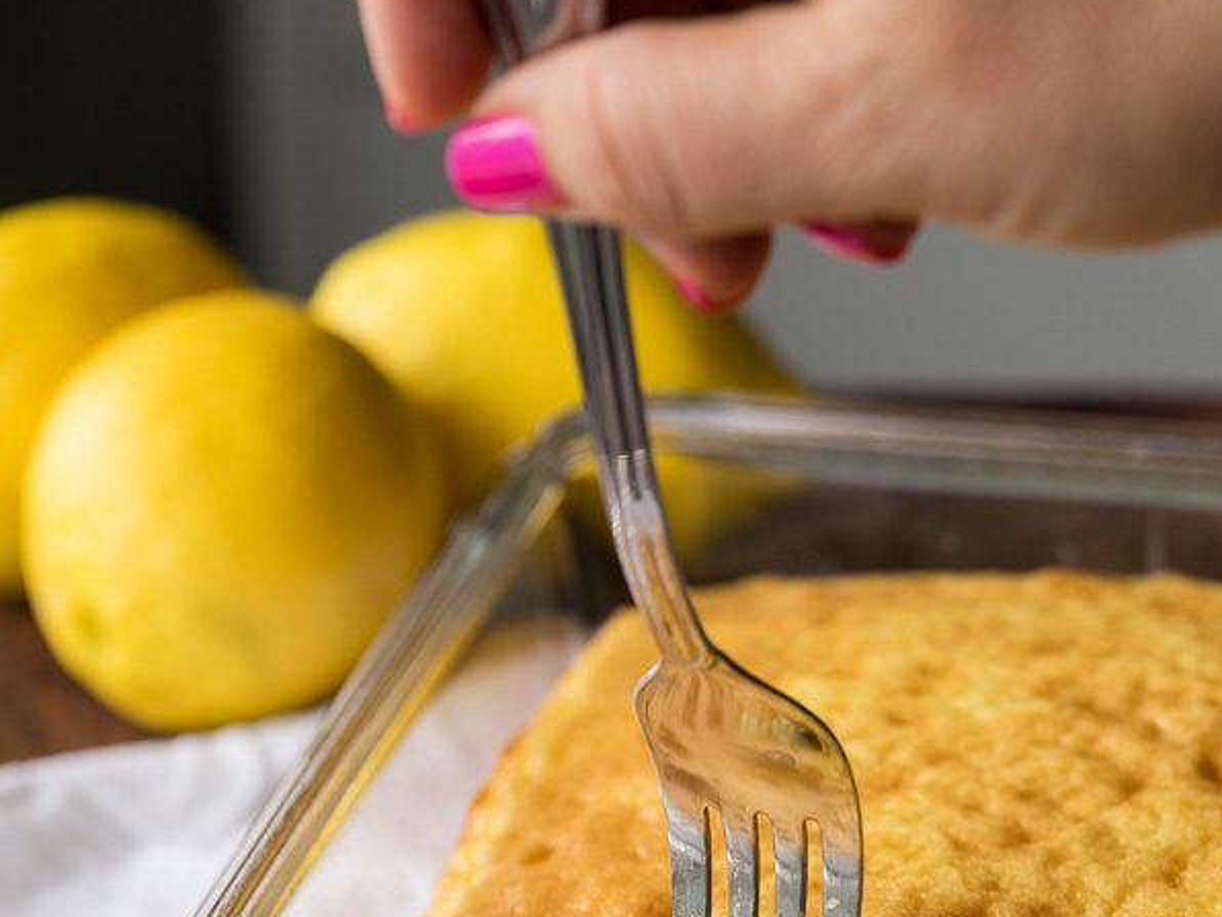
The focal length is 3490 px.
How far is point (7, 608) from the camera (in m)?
0.59
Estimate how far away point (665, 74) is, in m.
0.41
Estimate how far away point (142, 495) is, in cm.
52.8
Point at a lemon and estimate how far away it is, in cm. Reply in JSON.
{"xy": [515, 333], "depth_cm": 58.0}
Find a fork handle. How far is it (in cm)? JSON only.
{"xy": [622, 433], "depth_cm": 42.1}
